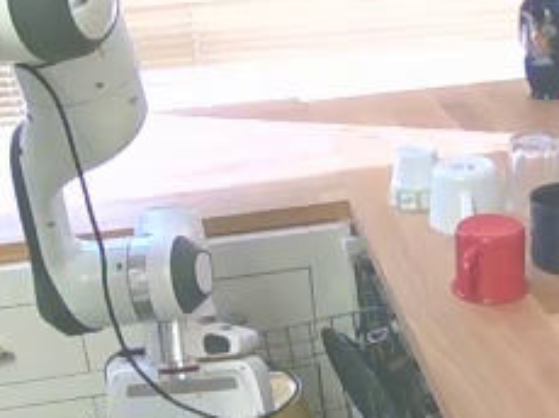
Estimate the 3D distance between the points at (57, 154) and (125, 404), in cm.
37.5
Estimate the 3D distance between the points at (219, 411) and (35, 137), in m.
0.391
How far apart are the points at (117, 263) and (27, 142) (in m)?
0.172
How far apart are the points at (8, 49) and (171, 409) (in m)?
0.534
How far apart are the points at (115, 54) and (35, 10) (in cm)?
15.7
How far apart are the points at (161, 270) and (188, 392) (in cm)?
18.4
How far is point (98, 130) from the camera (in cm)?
85.3
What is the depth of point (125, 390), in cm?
112.8
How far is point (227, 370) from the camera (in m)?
1.092
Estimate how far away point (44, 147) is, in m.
0.871
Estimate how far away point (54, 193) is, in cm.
91.9
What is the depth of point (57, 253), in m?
0.973
